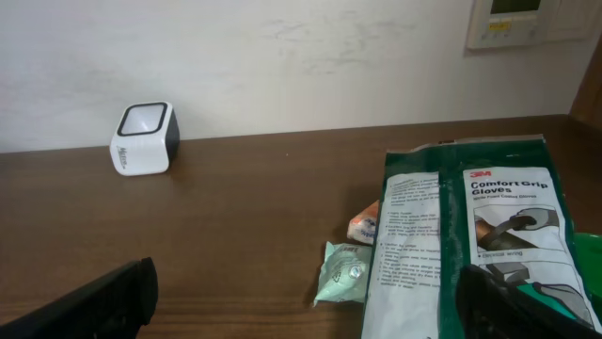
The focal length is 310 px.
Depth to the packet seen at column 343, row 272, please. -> Roughly 27.1 centimeters
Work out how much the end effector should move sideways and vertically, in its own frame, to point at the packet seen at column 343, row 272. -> Right: 4.0 centimeters, down: 12.6 centimeters
